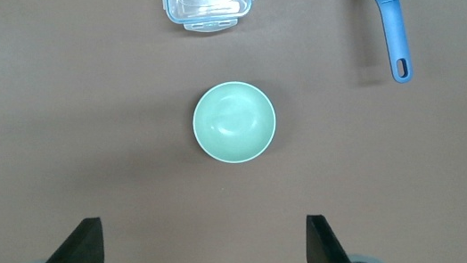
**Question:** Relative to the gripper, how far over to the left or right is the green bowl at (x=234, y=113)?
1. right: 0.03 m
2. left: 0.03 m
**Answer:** 1

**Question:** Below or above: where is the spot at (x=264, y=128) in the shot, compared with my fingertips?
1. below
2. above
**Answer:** 2

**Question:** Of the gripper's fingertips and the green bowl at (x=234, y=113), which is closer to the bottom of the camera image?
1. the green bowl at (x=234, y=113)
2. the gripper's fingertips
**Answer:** 2

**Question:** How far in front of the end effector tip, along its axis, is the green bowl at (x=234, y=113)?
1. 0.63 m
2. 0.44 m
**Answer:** 2

